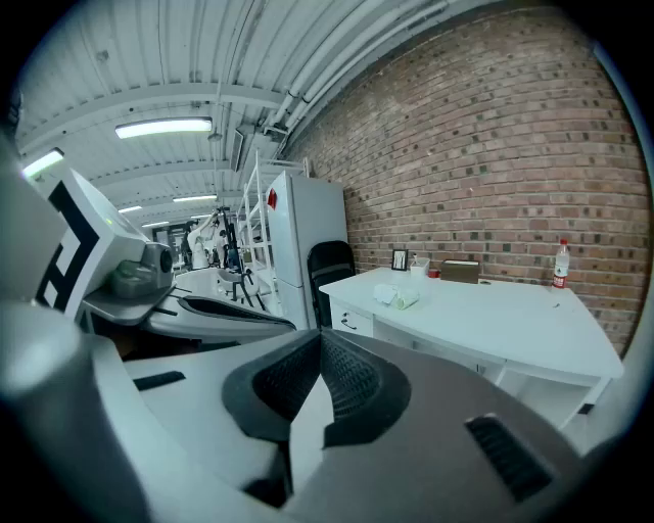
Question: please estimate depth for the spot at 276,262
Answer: The camera is 1440 millimetres from the spot at 276,262.

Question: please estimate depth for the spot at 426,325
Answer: The camera is 401 millimetres from the spot at 426,325.

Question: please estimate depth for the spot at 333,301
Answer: The camera is 859 millimetres from the spot at 333,301.

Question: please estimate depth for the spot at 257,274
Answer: The camera is 2256 millimetres from the spot at 257,274.

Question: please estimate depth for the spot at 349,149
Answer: The camera is 1239 millimetres from the spot at 349,149.

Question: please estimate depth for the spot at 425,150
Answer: The camera is 743 millimetres from the spot at 425,150.

